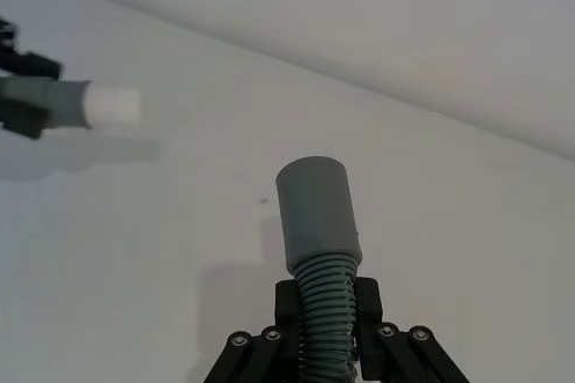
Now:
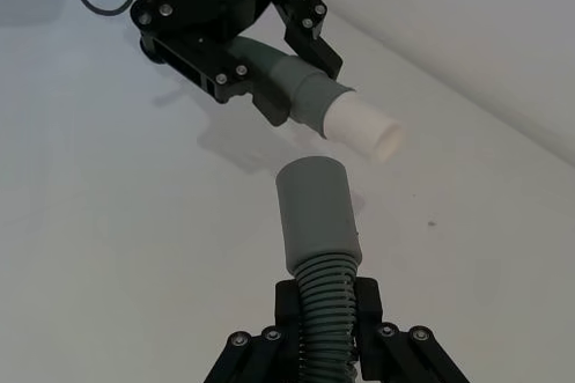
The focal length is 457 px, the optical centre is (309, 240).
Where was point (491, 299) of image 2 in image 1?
hidden
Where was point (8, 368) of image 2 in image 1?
out of view
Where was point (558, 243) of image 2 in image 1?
[385, 183]
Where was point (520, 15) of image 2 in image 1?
out of view
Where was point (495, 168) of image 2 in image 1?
[307, 124]
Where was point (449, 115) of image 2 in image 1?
[247, 81]
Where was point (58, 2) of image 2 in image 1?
out of view
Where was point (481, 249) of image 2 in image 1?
hidden
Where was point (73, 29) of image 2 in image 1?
out of view
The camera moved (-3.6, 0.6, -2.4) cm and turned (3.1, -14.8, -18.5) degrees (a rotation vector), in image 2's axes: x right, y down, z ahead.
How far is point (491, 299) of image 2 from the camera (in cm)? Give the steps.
Match in image 1: hidden, so can't triangulate
Depth: about 28.4 cm
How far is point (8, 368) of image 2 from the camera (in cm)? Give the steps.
Match in image 1: out of view, so can't triangulate
Depth: about 22.9 cm
